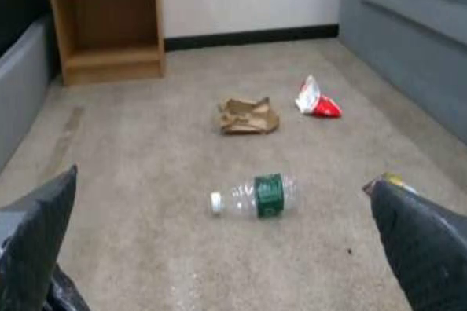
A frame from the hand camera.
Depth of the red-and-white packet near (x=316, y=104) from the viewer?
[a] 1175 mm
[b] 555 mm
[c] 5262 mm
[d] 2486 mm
a
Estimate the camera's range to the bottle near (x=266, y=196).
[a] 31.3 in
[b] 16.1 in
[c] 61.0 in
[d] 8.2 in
a
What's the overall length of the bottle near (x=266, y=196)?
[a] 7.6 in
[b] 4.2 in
a
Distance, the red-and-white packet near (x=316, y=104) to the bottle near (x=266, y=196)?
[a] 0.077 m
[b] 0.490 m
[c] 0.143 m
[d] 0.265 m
b
